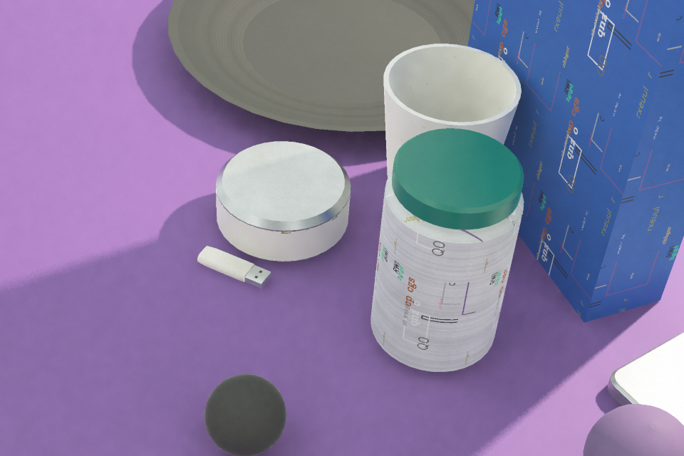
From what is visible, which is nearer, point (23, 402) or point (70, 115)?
point (23, 402)

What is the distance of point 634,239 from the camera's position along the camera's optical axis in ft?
2.10

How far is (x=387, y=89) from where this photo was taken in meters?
0.66

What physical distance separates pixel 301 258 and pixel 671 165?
9.00 inches

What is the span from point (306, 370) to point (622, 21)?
257 mm

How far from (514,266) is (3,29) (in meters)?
0.44

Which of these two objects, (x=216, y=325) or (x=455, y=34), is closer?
(x=216, y=325)

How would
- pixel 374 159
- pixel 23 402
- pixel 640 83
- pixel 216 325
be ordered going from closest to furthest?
pixel 640 83 → pixel 23 402 → pixel 216 325 → pixel 374 159

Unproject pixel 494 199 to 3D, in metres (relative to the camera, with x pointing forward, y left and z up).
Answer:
(0.562, -0.077, 0.014)

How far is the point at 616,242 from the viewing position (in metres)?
0.63

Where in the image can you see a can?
(283, 201)

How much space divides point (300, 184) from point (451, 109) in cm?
11.0

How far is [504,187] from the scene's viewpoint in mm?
569

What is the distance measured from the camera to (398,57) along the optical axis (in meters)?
0.68

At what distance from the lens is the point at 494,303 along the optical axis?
61.5 centimetres

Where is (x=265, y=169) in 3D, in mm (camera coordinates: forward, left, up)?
(711, 49, 37)

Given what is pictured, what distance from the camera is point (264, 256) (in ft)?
2.27

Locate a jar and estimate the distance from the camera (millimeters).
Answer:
(445,248), 569 millimeters

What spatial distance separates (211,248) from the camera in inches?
27.40
